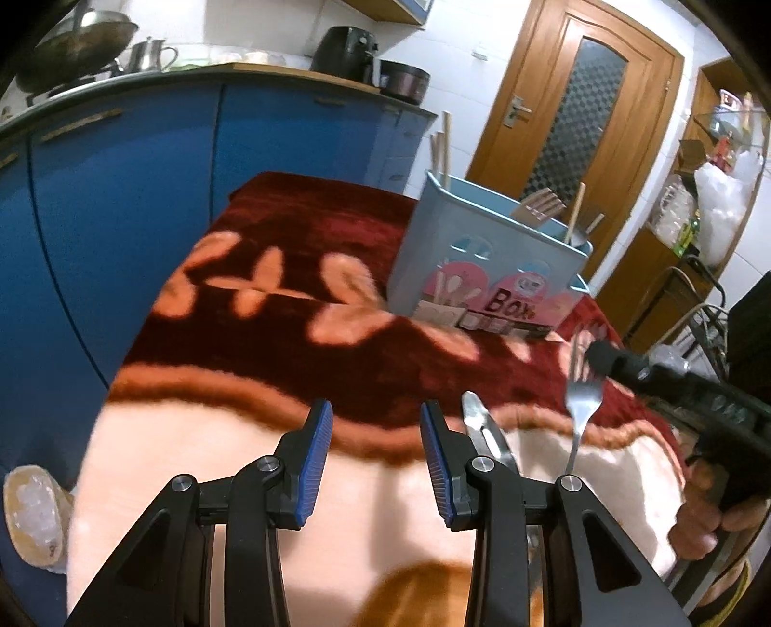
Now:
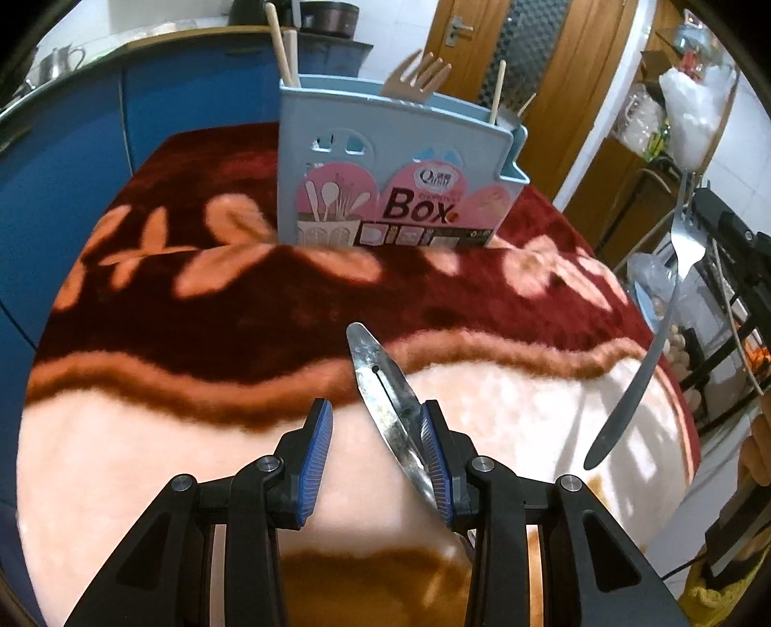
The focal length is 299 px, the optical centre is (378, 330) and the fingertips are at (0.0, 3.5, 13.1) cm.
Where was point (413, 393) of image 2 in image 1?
[510, 451]
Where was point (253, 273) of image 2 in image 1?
[381, 336]
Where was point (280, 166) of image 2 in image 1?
[415, 250]
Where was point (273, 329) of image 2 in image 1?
[404, 387]
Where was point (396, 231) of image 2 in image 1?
[488, 320]
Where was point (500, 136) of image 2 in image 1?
[579, 257]
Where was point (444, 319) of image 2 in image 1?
[523, 396]
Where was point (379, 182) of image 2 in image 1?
[490, 282]
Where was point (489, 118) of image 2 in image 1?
[566, 235]
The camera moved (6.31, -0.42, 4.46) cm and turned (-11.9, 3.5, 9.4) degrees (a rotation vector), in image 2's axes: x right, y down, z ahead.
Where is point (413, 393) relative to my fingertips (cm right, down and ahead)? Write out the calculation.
Same point in image 1: (510, 451)
Lens distortion: too large to triangulate
Depth by eye ≈ 13.9 cm
Right of the camera = (x − centre x) × depth ÷ focal length = (413 − 378) × 13.9 ÷ 299 = 1.6 cm
Down from the camera = (y − centre y) × depth ÷ focal length = (393 − 330) × 13.9 ÷ 299 = 2.9 cm
From the fingertips = (right, down, depth) − fingertips = (1.6, 2.9, 13.9) − (0.0, 3.5, 13.1) = (1.6, -0.6, 0.8) cm
Between the fingers? maybe
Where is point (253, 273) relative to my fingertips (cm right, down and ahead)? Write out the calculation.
Same point in image 1: (381, 336)
Lens distortion: too large to triangulate
Depth by eye ≈ 17.0 cm
Right of the camera ≈ -7.7 cm
Down from the camera ≈ -3.5 cm
From the fingertips = (right, down, depth) − fingertips = (-7.7, -3.5, 17.0) − (0.0, 3.5, 13.1) = (-7.7, -7.0, 3.9) cm
Between the fingers? no
